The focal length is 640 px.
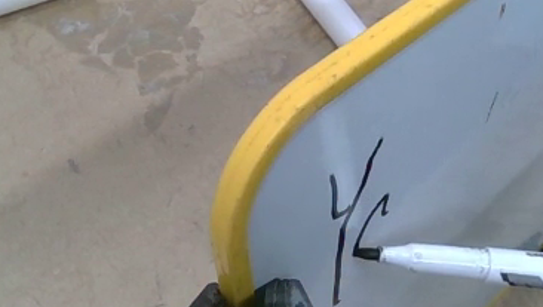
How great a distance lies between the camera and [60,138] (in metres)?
0.402

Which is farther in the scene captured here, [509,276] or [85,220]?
[85,220]

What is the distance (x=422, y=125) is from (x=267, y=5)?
13.88 inches

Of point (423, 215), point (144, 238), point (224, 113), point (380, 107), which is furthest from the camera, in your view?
point (224, 113)

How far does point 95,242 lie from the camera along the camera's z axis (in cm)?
37.6

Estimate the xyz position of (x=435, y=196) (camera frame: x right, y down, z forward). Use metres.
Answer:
(0.050, 0.013, 0.191)

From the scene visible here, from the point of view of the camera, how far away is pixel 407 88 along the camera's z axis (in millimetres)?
139

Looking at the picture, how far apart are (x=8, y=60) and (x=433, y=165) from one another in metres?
0.333

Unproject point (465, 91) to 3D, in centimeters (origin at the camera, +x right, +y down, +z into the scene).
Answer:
(5.0, -1.6, 16.4)

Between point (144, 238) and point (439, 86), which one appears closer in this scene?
point (439, 86)

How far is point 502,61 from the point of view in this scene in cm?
17.3

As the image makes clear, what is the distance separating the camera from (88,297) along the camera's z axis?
36.0 cm

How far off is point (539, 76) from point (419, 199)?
0.062 m

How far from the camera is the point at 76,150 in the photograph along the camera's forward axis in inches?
15.78

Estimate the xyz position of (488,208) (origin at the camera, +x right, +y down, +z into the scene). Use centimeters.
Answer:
(8.6, 2.2, 24.8)

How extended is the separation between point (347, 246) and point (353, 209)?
14mm

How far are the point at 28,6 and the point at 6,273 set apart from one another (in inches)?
7.35

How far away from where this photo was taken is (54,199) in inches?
15.08

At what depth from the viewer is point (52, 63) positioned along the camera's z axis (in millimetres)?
427

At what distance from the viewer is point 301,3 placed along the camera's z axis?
1.635 feet

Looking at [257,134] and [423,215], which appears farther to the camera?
[423,215]

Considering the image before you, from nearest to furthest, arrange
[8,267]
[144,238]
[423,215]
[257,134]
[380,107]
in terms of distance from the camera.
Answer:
[257,134] → [380,107] → [423,215] → [8,267] → [144,238]

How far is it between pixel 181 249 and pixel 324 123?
0.278 m
